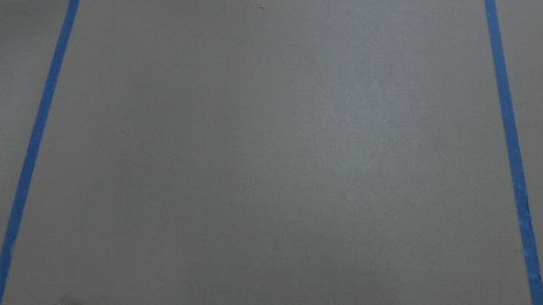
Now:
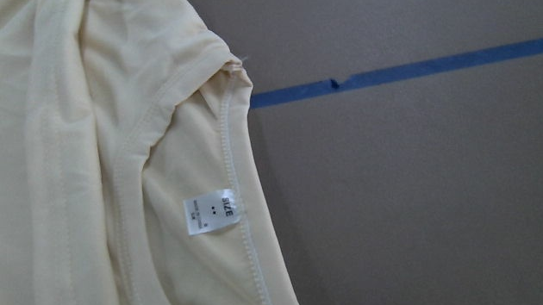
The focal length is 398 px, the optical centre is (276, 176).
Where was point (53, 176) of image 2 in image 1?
out of view
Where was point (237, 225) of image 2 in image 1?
out of view
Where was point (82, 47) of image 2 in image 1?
out of view
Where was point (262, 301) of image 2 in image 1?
out of view
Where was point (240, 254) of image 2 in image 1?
out of view
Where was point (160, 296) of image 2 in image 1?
out of view
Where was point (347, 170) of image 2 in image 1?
out of view
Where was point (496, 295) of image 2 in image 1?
out of view
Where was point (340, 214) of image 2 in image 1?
out of view
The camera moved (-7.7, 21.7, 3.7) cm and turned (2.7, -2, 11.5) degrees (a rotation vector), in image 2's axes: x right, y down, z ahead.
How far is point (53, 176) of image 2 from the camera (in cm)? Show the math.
Match in image 1: out of view, so can't triangulate
Depth by eye ≈ 21.2 cm
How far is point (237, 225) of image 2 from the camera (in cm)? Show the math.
Match in image 1: out of view, so can't triangulate
Depth by eye ≈ 19.3 cm
